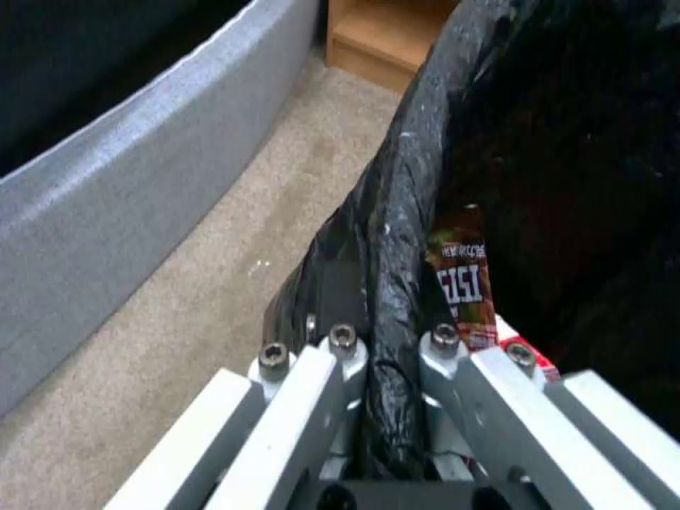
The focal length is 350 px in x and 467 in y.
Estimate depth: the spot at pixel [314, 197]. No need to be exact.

Somewhere near 614mm.

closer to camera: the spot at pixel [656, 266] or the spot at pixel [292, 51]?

It's the spot at pixel [656, 266].

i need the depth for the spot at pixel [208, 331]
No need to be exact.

The depth is 474mm.

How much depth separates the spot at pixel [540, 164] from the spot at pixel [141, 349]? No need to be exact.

Close to 250mm.

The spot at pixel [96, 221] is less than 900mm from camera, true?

yes

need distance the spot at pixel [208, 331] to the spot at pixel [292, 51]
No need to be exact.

The distance is about 425mm.

